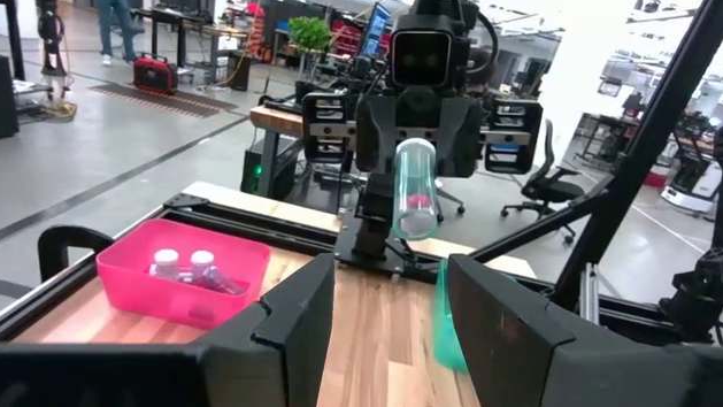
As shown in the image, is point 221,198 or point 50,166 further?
point 50,166

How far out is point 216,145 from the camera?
3659mm

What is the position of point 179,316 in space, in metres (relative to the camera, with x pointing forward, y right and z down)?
(0.458, -0.225, 0.140)

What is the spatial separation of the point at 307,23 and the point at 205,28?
11.852 feet

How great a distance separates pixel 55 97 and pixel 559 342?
459.7cm

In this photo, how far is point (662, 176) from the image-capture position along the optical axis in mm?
5273

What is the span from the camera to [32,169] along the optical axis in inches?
98.28

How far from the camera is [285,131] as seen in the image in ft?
5.470

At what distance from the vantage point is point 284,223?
71.7 centimetres

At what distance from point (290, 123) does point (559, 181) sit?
8.341 ft

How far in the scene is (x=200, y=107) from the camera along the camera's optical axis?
15.713 feet

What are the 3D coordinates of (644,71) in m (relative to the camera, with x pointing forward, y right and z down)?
(4.417, 3.398, -1.581)

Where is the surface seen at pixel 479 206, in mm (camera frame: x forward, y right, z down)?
(3555, 1134, 28)

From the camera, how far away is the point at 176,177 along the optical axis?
2849 millimetres

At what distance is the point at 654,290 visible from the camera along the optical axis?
2.709 metres

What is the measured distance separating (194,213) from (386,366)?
1.438 feet

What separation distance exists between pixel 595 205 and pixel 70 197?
2.769 meters

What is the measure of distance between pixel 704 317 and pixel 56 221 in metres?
2.695

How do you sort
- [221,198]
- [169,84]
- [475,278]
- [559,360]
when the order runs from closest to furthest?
[559,360], [475,278], [221,198], [169,84]

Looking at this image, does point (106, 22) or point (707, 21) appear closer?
point (707, 21)

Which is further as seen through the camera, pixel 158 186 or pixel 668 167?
pixel 668 167

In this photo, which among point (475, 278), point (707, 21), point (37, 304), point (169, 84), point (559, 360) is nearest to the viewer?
point (559, 360)

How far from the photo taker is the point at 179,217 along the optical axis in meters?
0.665
